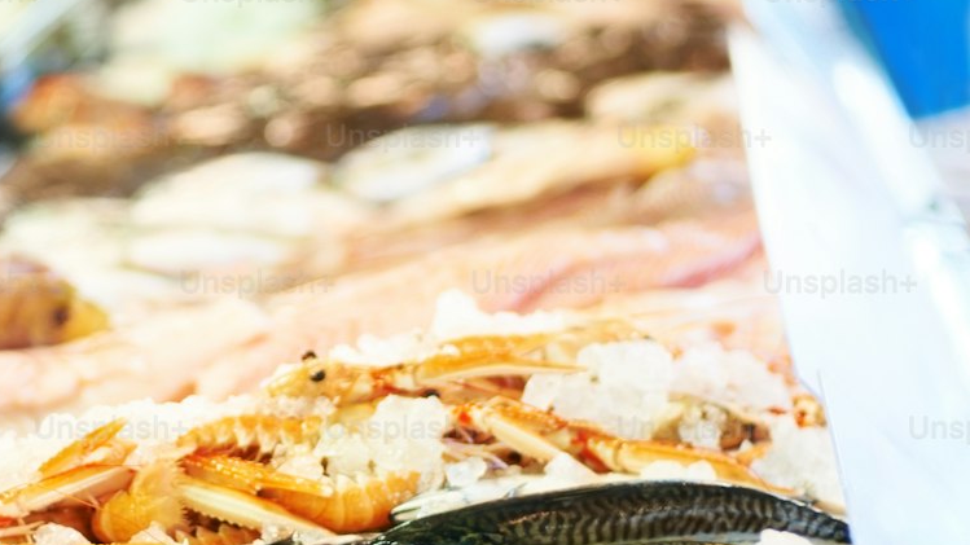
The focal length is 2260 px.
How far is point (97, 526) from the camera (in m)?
1.162
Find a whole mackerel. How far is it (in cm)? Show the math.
Pixel: (613, 517)
Edge pixels: (372, 540), (838, 517)
Size in pixels = √((838 − 372)² + (540 − 517)²) = 467 px
Physical size ≈ 23.3 cm
Depth = focal length × physical size / size in pixels = 2260 × 23.3 / 467 = 112.8 cm
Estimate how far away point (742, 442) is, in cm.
118.0
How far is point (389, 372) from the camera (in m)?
1.237
